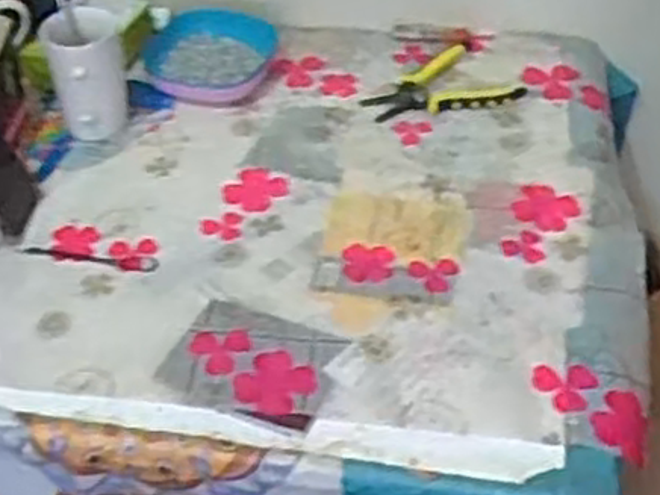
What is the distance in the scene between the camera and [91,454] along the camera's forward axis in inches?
32.16

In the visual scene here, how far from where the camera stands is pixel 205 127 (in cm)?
107.3

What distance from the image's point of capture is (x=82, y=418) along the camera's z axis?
813mm

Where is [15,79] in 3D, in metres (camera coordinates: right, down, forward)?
(-0.322, -0.172, 1.066)

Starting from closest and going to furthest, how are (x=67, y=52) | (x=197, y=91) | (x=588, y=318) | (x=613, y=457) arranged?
(x=613, y=457) → (x=588, y=318) → (x=67, y=52) → (x=197, y=91)

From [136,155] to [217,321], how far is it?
9.21 inches

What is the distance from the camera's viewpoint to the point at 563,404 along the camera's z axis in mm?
826

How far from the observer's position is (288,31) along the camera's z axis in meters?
1.163

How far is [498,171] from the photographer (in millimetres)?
1017

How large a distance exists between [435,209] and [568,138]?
16.7cm

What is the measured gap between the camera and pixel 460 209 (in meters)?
0.981

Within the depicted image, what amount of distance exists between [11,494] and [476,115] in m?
0.570

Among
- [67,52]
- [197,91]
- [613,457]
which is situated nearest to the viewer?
[613,457]

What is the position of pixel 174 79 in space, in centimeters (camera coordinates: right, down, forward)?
(-16.3, -17.7, 110.8)

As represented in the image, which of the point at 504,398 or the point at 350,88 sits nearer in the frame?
the point at 504,398

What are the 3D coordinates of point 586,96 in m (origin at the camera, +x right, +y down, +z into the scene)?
(0.263, -0.156, 1.113)

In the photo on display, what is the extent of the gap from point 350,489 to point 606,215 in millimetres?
364

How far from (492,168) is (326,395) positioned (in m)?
0.314

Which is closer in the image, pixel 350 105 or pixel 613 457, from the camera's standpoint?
pixel 613 457

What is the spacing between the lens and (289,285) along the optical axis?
918 mm

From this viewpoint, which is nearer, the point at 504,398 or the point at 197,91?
the point at 504,398

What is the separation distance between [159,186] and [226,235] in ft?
0.296

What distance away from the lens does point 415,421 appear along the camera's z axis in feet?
2.669
